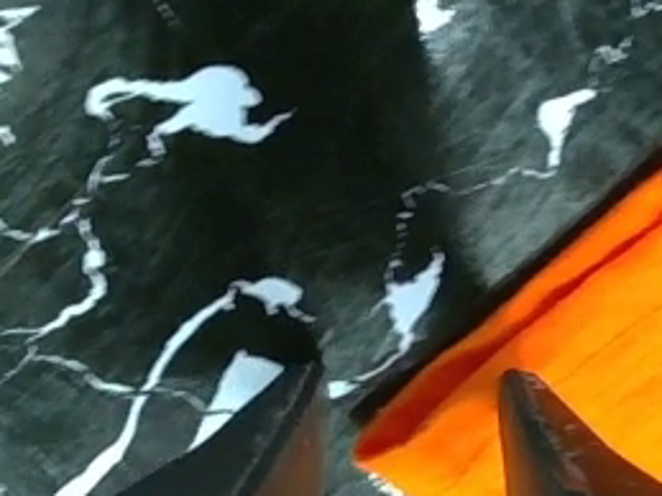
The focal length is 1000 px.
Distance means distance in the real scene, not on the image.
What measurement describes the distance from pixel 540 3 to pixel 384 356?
0.057m

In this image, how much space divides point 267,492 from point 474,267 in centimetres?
5.4

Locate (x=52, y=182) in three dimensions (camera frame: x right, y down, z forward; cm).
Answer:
(-3.5, -0.8, 13.2)

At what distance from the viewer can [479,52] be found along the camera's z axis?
130mm

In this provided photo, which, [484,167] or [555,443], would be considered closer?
[555,443]

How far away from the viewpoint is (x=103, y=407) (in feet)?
0.490

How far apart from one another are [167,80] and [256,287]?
1.27 inches

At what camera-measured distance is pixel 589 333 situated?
15.1cm

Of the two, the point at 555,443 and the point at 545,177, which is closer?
the point at 555,443

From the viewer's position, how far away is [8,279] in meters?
0.138

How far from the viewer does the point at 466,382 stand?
0.498 ft

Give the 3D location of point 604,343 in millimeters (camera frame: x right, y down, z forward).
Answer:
(43, 15, 152)

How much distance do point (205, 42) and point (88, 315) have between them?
0.140ft

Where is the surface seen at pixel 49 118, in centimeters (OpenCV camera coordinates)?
(-3.5, -1.6, 12.8)

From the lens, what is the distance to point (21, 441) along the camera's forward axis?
0.150 metres

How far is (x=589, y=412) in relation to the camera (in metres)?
0.158

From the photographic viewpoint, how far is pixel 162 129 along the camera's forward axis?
5.11 inches

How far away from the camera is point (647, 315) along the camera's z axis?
0.495 feet

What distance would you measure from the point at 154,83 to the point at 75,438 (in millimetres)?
57

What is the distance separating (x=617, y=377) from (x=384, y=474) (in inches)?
1.58
